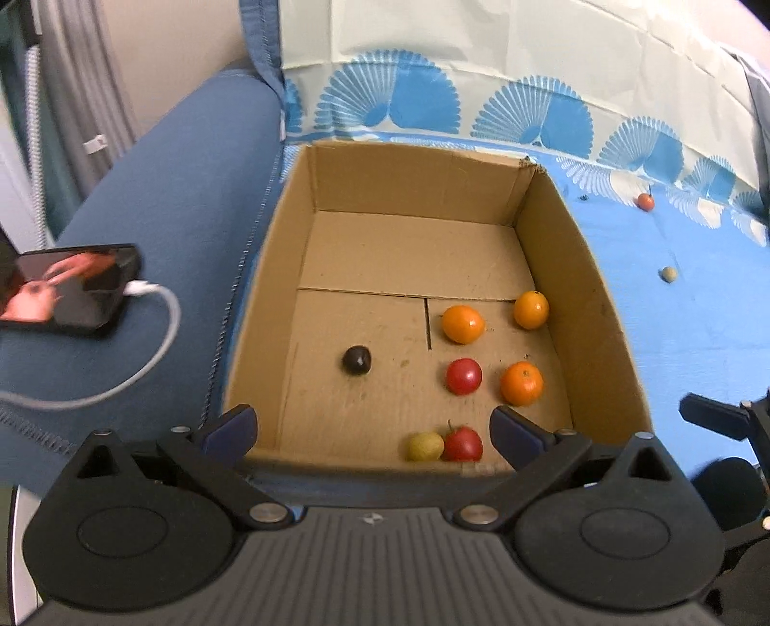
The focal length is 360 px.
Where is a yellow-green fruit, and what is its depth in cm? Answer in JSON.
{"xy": [425, 447], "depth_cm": 25.8}
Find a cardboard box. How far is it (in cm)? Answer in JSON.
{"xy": [270, 308], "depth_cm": 27.4}
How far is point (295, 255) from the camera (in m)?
0.353
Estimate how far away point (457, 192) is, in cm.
40.8
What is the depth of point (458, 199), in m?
0.417
